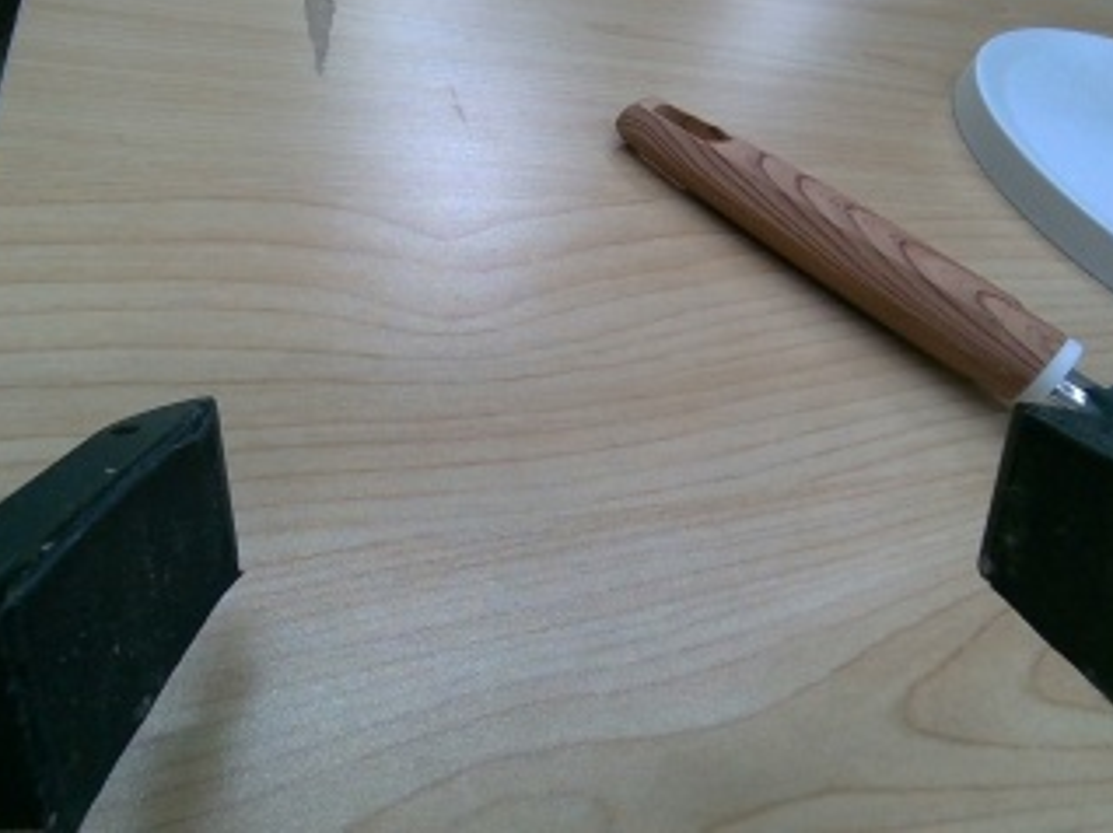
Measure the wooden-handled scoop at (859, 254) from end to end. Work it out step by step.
Physical size ≈ 12.1 cm
Edges: (632, 108), (1059, 383)
Apparent size = √((1059 - 632)² + (383 - 108)²) = 508 px
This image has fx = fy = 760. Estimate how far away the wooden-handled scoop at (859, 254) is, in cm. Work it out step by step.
Depth = focal length · physical size / apparent size = 760 · 12.1 / 508 = 18.1 cm
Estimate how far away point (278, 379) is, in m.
0.14
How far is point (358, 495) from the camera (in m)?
0.13
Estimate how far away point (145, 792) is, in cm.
9.5
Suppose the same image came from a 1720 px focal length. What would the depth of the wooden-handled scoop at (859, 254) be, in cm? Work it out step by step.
Depth = focal length · physical size / apparent size = 1720 · 12.1 / 508 = 41.0 cm
